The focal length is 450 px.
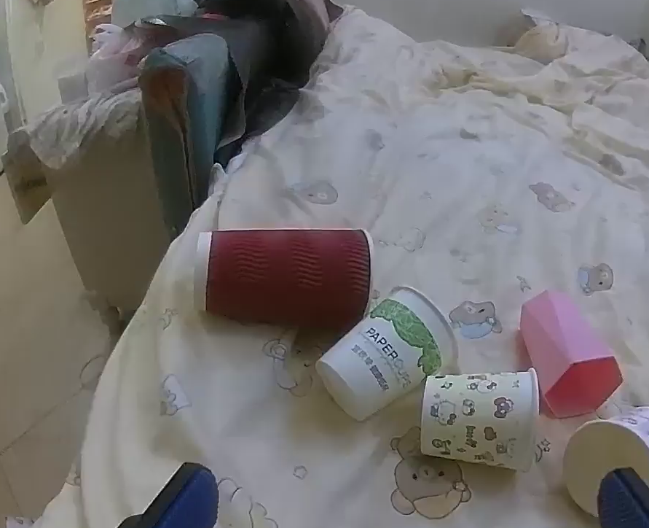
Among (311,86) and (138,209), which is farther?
(311,86)

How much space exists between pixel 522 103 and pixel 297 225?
832 millimetres

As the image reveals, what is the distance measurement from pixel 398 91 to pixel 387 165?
354 mm

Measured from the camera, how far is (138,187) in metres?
0.789

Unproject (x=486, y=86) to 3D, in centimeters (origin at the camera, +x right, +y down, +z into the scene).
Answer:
(40.8, -49.3, 109.1)

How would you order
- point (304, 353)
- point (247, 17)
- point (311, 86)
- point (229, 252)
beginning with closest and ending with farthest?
point (229, 252)
point (304, 353)
point (311, 86)
point (247, 17)

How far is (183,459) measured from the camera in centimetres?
24.4

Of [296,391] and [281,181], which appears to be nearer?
[296,391]

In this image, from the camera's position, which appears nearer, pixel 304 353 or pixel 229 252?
pixel 229 252

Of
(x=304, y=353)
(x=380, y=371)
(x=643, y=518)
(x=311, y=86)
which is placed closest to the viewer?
(x=643, y=518)

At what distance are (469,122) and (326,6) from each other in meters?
0.683

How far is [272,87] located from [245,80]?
1.333 feet

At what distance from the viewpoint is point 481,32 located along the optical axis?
4.757 feet

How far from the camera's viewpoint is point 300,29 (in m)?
1.087

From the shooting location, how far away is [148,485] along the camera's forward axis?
0.232 metres

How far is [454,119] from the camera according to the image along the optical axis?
806 mm

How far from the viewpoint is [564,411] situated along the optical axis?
0.291 meters

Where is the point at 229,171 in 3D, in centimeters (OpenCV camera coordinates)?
(-12.6, -12.3, 57.5)

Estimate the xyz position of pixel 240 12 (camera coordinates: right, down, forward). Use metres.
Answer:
(-0.248, -0.668, 1.047)

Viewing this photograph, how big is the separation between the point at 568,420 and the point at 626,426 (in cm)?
8.8

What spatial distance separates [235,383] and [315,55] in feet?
3.424

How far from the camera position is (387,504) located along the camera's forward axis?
0.244 meters

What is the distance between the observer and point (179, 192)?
592mm
